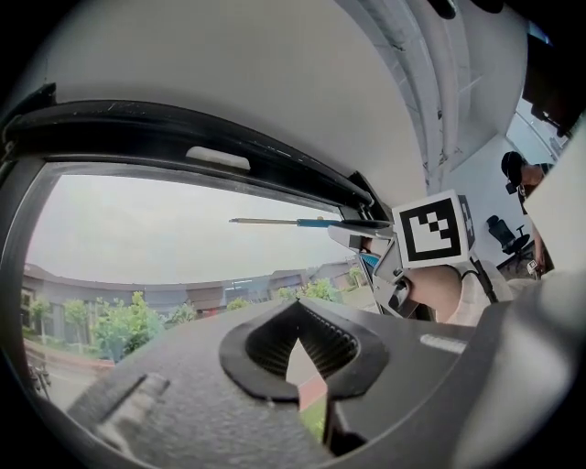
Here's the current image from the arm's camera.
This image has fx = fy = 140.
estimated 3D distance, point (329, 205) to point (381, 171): 29.4 cm
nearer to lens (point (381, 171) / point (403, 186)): Point (381, 171)
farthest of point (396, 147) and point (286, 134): Point (396, 147)
